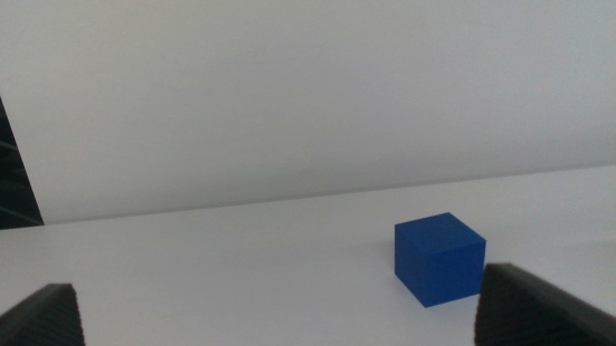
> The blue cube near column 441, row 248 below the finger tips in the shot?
no
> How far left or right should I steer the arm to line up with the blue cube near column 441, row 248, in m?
right: 0.136
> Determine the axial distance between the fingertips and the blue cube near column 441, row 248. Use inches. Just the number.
9.5
